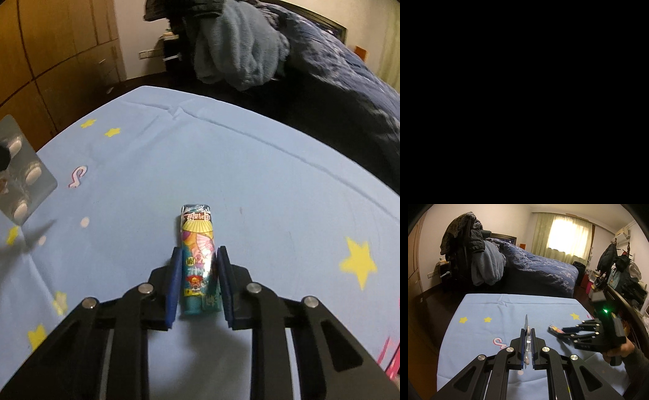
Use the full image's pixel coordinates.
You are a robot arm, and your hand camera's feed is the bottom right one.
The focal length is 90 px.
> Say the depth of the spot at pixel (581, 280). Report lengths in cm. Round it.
It's about 247 centimetres away.
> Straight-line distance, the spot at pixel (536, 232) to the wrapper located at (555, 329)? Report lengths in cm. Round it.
377 centimetres or so.
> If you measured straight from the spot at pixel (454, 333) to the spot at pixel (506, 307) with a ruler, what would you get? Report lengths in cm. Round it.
About 19 centimetres, straight-line.
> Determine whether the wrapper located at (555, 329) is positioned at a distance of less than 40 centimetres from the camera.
Yes.
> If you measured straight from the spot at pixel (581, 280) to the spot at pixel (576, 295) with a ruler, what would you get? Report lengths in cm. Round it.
Looks like 103 centimetres.
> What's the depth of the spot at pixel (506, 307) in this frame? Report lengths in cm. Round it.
31 centimetres.
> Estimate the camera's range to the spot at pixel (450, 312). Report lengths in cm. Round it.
Looks like 86 centimetres.
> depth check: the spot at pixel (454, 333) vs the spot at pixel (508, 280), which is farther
I think the spot at pixel (508, 280).
